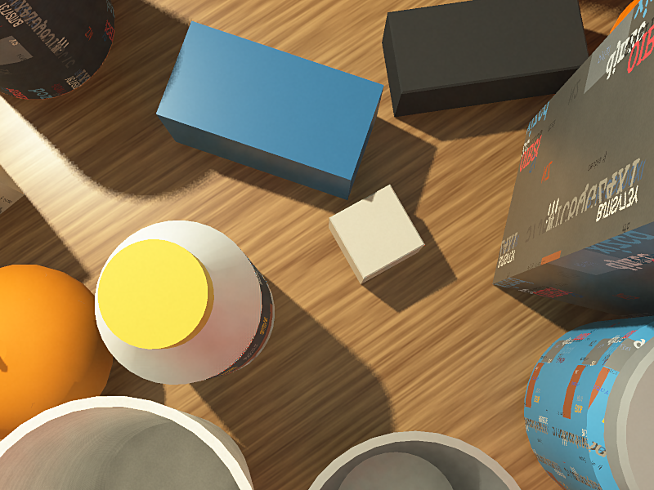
### depth check: the box near [481, 52] beyond the bottle near [182, 304]? (yes/no)
yes

### The block near [270, 109] — depth? Use m.
Estimated at 0.315 m.

### Could you estimate how far the spot at pixel [0, 386] is from the camera? Use m.
Roughly 0.285 m.

### Measured from the camera, is the spot at pixel [42, 400] farther than the spot at pixel [255, 436]? (yes/no)
no

### What's the range from the camera to the cube near [375, 233]? Use m.
Approximately 0.325 m.

